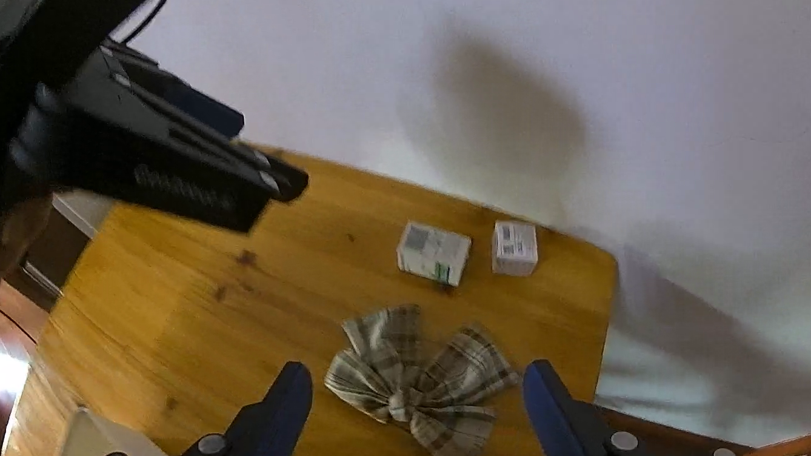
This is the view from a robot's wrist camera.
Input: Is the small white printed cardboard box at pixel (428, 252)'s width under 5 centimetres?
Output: No.
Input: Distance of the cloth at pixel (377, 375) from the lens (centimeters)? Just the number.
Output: 30.2
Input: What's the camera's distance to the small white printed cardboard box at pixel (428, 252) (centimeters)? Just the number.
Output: 35.1
